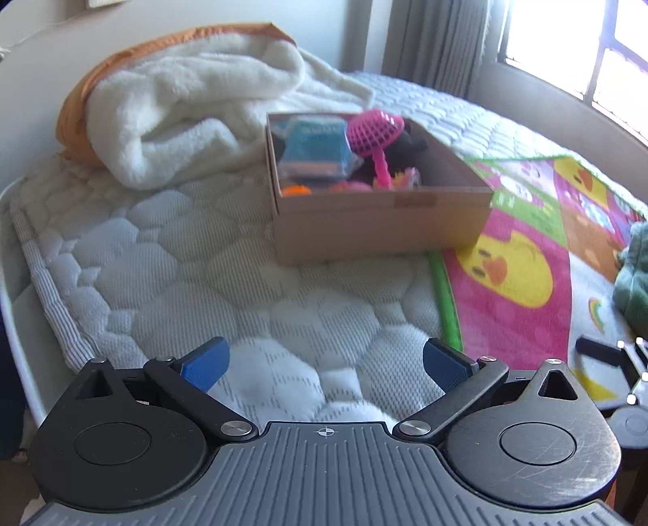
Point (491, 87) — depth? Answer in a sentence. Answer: From the viewpoint of this photo, point (491, 87) is 58.6 inches away.
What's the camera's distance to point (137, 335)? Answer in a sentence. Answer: Looking through the camera, point (137, 335) is about 7.0 inches away.
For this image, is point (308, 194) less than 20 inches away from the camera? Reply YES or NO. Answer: YES
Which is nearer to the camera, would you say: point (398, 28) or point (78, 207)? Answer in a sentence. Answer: Of point (398, 28) and point (78, 207), the lower depth value goes to point (78, 207).
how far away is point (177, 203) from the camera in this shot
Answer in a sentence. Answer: The distance from the camera to point (177, 203) comes out to 11.5 inches.
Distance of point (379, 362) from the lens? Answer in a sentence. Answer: Along the camera's viewing axis, point (379, 362) is 7.4 inches out.
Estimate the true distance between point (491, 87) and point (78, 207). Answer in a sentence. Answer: The real-world distance between point (491, 87) and point (78, 207) is approximately 84.2 inches.
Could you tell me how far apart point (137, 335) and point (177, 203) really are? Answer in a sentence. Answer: Between point (137, 335) and point (177, 203), the distance is 6.5 inches.
